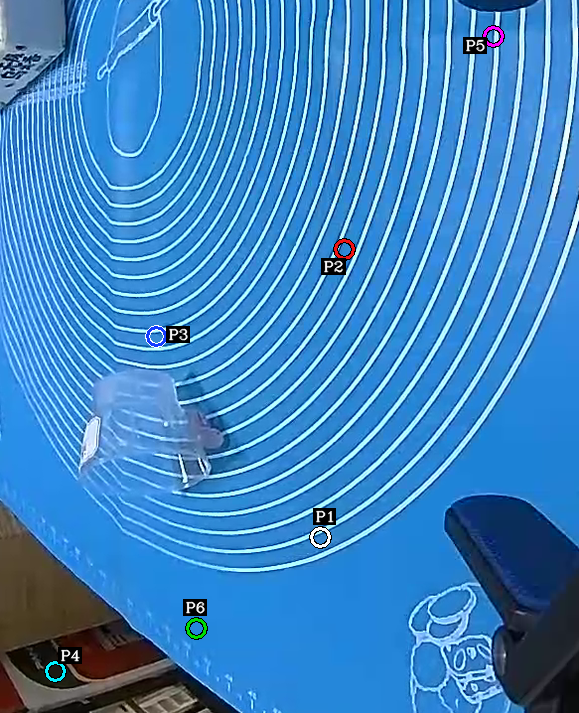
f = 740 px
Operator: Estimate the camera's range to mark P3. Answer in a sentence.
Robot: From the viewpoint of this photo, mark P3 is 0.391 m away.
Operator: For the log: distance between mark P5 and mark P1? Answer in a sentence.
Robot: The distance separating mark P5 and mark P1 is roughly 0.211 m.
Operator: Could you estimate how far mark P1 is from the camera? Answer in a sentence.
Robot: The distance between the lens and mark P1 is 0.313 m.
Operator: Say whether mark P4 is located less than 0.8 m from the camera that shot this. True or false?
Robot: false
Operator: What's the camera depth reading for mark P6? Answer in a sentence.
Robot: The distance from the camera to mark P6 comes out to 0.397 m.
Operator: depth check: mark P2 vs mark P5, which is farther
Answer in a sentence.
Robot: Between mark P2 and mark P5, the more distant from the lens is mark P2.
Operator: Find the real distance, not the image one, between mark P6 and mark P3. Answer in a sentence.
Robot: A straight line from mark P6 to mark P3 would be 0.166 m long.
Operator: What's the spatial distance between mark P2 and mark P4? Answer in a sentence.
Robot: The estimated distance from mark P4 to mark P2 is 1.131 m.
